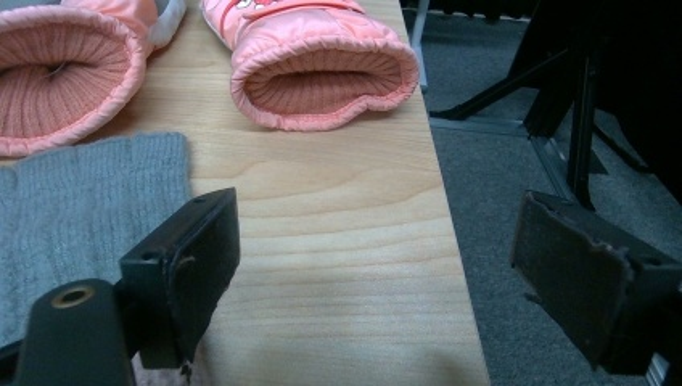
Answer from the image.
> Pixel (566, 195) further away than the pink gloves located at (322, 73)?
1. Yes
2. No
1
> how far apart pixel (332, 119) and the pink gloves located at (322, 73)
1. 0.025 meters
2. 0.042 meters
1
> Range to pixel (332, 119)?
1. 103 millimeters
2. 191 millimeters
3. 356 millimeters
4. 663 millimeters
2
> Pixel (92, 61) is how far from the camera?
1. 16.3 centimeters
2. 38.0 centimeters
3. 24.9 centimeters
1
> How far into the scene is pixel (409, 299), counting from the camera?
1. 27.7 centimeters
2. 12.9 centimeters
2
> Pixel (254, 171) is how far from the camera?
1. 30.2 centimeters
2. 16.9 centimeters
2
